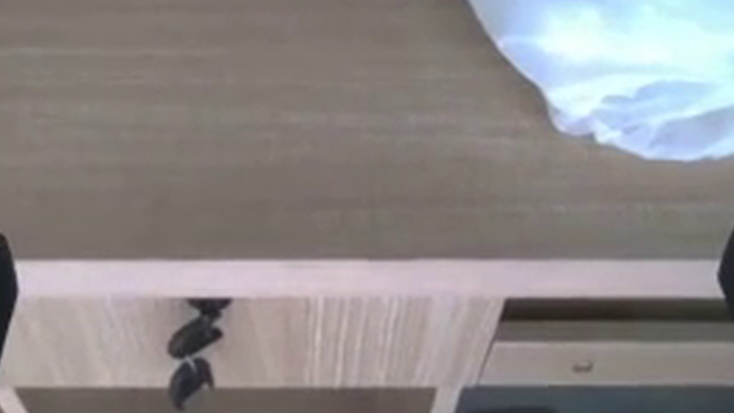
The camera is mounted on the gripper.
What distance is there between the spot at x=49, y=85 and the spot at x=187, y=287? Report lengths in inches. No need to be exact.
5
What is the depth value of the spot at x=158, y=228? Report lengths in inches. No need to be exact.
16
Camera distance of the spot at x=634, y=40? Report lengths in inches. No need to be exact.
17
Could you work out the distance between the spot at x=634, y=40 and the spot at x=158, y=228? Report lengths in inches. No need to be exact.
9
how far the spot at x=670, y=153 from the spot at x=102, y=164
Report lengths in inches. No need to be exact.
10
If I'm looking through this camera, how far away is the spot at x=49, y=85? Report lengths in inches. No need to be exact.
18
